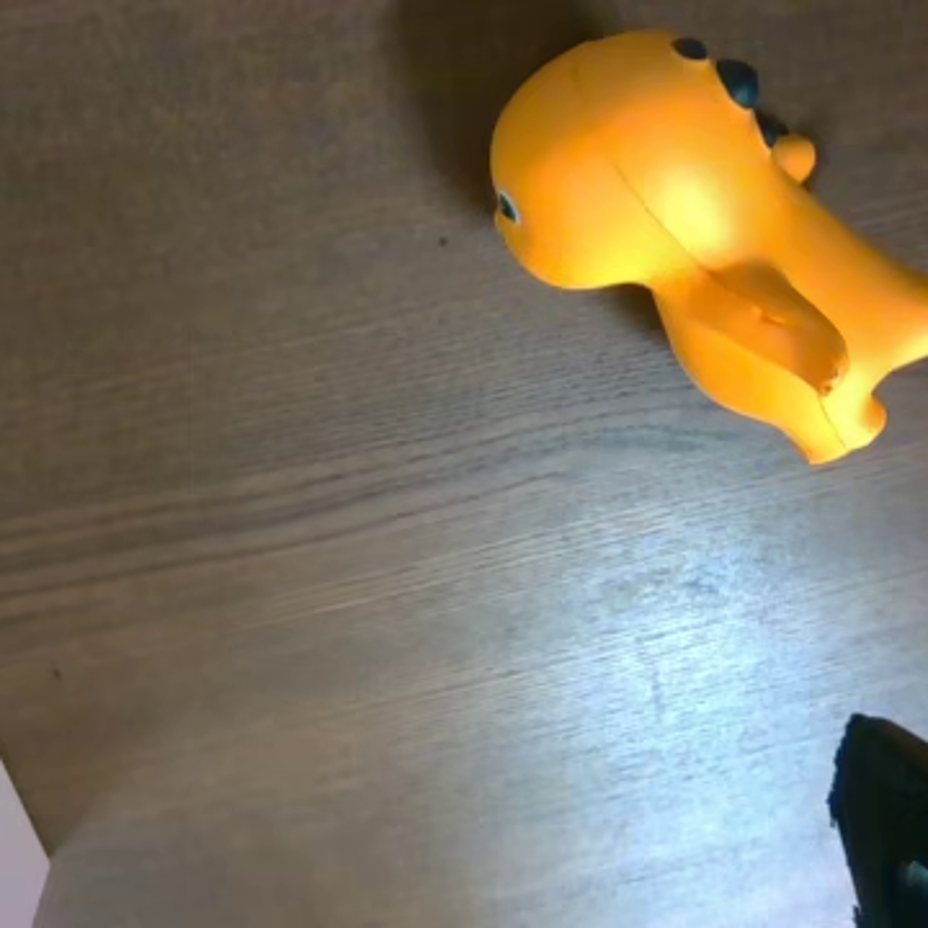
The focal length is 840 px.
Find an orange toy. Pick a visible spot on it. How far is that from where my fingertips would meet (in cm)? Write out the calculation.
Where the fingertips would meet: at (388, 768), depth ≈ 9.5 cm
Orange toy: at (650, 176), depth ≈ 20.1 cm
Forward = object depth − fingertip depth = 20.1 − 9.5 = 10.6 cm
Right of the fingertips ≈ 6.3 cm
Down from the fingertips ≈ -10.3 cm
Total distance = √(forward² + right² + down²) = √(10.6² + 6.3² + (-10.3)²) = 16.1 cm
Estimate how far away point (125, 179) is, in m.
0.24
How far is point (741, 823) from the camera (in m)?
0.36
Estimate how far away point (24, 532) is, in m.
0.27
